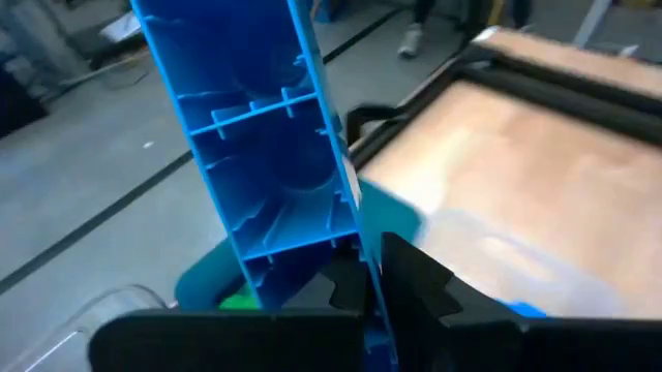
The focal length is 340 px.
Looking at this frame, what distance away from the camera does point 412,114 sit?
45.5cm

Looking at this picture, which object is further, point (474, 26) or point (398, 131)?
point (474, 26)

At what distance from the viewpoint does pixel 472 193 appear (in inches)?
14.86

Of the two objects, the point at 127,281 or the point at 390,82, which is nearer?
the point at 127,281

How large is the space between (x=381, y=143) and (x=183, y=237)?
1.239 m

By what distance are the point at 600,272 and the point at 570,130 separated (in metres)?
0.200

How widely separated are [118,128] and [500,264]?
7.294 feet

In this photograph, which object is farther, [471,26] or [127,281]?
[471,26]

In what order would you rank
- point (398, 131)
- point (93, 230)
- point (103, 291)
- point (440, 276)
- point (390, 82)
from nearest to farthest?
point (440, 276), point (398, 131), point (103, 291), point (93, 230), point (390, 82)

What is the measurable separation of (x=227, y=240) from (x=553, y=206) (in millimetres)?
336

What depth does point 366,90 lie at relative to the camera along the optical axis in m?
1.941

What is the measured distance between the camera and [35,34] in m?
2.147

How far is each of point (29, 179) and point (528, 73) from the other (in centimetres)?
229.5

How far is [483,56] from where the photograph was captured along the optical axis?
512 mm

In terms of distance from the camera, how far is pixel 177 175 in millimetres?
1655

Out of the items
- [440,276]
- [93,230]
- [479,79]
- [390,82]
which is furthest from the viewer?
[390,82]

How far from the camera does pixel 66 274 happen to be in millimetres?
1363

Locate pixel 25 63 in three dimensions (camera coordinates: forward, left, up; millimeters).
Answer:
(2156, 2007, 819)

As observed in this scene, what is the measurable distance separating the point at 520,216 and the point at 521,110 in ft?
0.603

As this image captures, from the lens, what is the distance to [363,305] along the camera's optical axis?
2.42 inches

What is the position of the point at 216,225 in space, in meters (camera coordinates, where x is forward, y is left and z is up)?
(1.430, 0.502, -0.156)

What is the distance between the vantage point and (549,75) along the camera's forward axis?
0.475m

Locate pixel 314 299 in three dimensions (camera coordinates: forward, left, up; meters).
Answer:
(0.062, 0.004, -0.021)
